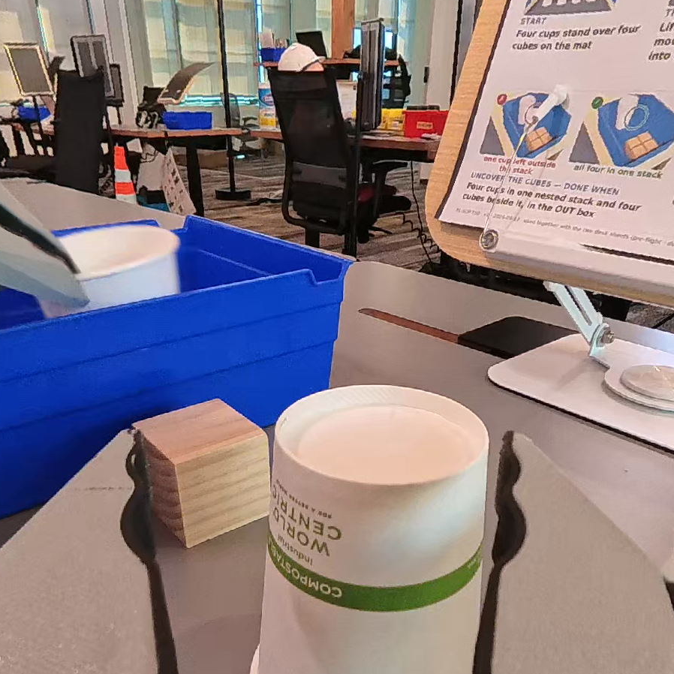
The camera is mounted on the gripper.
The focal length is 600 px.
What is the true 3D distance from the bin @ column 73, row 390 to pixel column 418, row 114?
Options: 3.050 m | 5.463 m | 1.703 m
3.050 m
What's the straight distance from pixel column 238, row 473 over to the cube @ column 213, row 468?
0.015 m
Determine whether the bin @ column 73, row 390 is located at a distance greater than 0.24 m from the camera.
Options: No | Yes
Yes
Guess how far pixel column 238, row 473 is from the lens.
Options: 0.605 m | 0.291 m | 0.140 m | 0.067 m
0.291 m
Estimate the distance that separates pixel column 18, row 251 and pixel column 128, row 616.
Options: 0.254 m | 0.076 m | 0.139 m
0.254 m
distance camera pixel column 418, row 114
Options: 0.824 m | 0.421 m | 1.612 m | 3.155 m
3.155 m
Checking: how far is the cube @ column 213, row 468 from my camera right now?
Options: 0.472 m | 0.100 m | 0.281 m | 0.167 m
0.281 m
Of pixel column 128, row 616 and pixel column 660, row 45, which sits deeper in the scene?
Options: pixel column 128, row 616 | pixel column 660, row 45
pixel column 660, row 45
